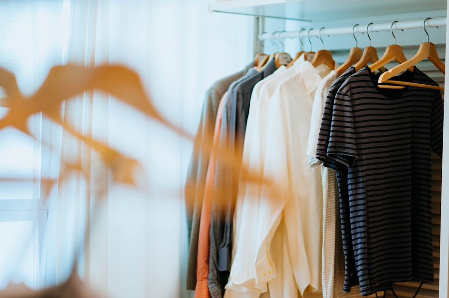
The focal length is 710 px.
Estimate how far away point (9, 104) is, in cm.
149.3
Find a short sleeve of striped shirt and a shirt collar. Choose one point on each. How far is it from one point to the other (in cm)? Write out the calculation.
Short sleeve of striped shirt: at (327, 123), depth ≈ 198.4 cm
Shirt collar: at (311, 75), depth ≈ 219.5 cm
Gap in the image plane ≈ 15.7 cm
Depth gap = 219.5 − 198.4 = 21.1 cm
Total distance = √(gap in the image plane² + depth gap²) = √(15.7² + 21.1²) = 26.3 cm
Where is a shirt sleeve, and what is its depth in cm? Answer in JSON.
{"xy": [199, 179], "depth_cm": 223.3}
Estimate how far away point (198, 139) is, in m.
2.313
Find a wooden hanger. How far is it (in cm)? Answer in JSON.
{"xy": [411, 62], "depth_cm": 200.9}
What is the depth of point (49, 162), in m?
1.620
